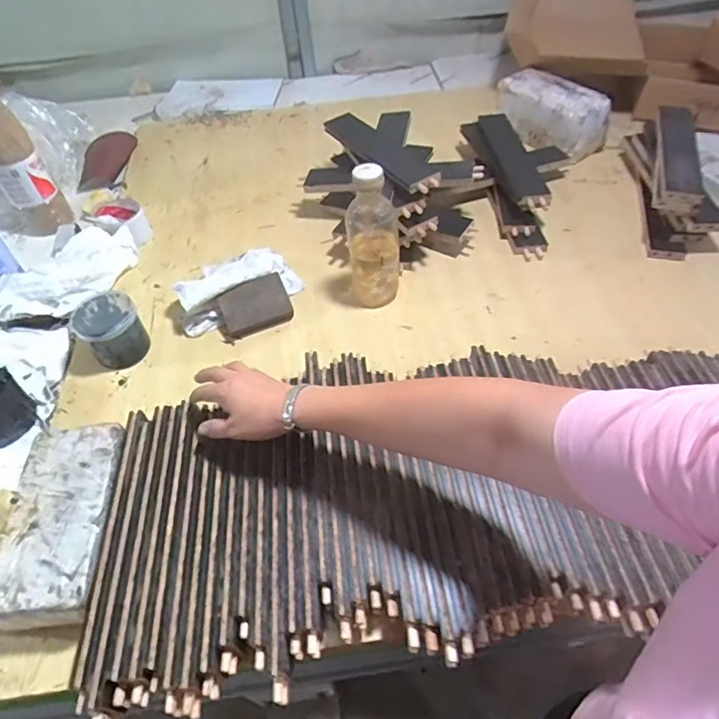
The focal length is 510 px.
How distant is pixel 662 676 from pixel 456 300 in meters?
0.57

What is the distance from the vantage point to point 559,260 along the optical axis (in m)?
0.85

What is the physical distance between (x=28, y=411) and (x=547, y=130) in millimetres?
1031

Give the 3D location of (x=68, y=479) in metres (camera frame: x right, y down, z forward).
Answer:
(-0.315, 0.130, 0.557)

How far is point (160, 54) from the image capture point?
4.210 feet

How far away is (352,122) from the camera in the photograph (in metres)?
0.90

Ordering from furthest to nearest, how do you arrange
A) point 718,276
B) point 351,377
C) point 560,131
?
point 560,131 → point 718,276 → point 351,377

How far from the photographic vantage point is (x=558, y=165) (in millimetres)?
985

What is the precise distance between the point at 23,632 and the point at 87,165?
0.96m

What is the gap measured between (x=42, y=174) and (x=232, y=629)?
0.86 meters

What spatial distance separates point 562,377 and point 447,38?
46.35 inches

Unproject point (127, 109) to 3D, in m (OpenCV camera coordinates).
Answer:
(-0.583, -0.628, 1.292)

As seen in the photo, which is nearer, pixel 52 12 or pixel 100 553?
pixel 100 553

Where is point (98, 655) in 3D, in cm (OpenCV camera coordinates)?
(-23.1, 26.1, 45.5)

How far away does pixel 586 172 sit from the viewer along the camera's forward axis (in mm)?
1016

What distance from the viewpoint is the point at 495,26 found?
1.35 metres

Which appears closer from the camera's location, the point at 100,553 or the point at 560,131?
the point at 100,553

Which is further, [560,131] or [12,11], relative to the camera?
[12,11]

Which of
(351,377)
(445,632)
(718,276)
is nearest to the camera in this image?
(445,632)

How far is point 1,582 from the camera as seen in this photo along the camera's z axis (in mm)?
489

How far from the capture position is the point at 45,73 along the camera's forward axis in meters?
1.30

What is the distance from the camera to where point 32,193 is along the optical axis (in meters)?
0.91

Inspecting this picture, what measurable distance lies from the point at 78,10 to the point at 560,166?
45.81 inches
